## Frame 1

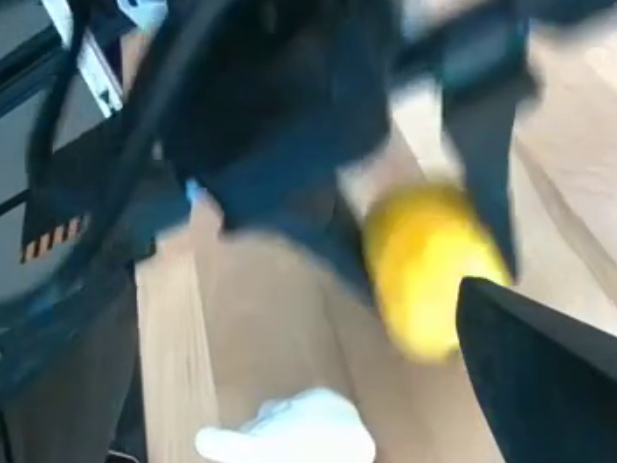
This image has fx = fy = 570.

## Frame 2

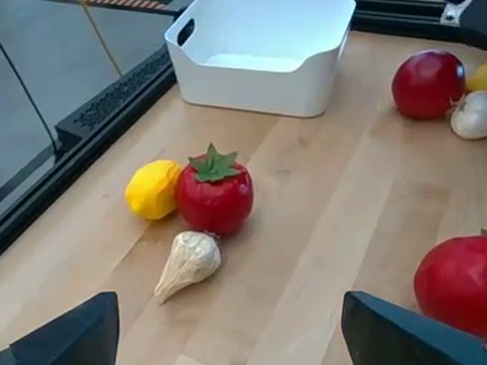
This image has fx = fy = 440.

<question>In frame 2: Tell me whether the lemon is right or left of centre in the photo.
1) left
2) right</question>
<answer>1</answer>
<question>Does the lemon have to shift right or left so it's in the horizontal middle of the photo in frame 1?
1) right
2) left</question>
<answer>2</answer>
